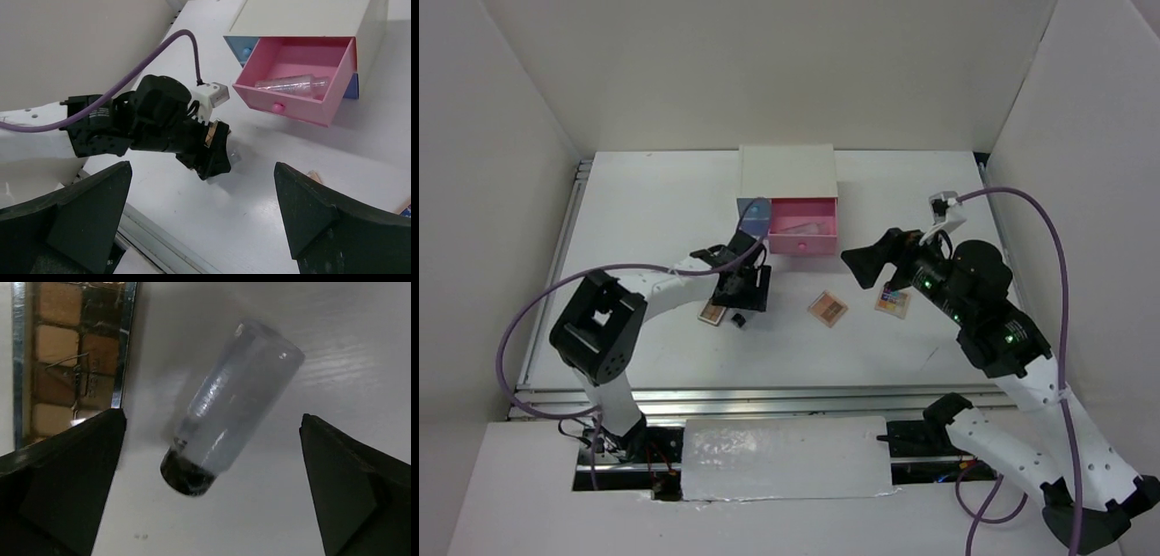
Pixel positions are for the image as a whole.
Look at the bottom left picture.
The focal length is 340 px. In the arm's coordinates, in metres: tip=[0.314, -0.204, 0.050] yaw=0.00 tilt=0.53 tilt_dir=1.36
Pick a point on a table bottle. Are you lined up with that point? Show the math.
Table bottle: at (228, 406)
Where the gripper would land: (209, 414)
Error right in the picture ≈ 0.008 m
Error up in the picture ≈ 0.005 m
Picture right, in the arm's axes = (cos(yaw), sin(yaw)) = (cos(0.00), sin(0.00)) = (1.000, 0.000)
Picture up, in the arm's axes = (-sin(yaw), cos(yaw)) = (0.000, 1.000)
Move = error right × picture right + error up × picture up = 0.008 × (1.000, 0.000) + 0.005 × (0.000, 1.000) = (0.008, 0.005) m
Target = tip + move = (0.314, -0.204) + (0.008, 0.005) = (0.322, -0.199) m
Length of the move = √(0.008² + 0.005²) = 0.009 m
Lined up (within 0.02 m)? 0.009 < 0.02, so yes
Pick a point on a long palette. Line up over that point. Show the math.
Long palette: at (71, 354)
Where the gripper would land: (209, 414)
Error right in the picture ≈ -0.065 m
Error up in the picture ≈ 0.024 m
Picture right, in the arm's axes = (cos(yaw), sin(yaw)) = (cos(0.00), sin(0.00)) = (1.000, 0.000)
Picture up, in the arm's axes = (-sin(yaw), cos(yaw)) = (0.000, 1.000)
Move = error right × picture right + error up × picture up = -0.065 × (1.000, 0.000) + 0.024 × (0.000, 1.000) = (-0.065, 0.024) m
Target = tip + move = (0.314, -0.204) + (-0.065, 0.024) = (0.249, -0.180) m
Length of the move = √((-0.065)² + 0.024²) = 0.069 m
Already lined up (within 0.02 m)? 0.069 ≥ 0.02, so no
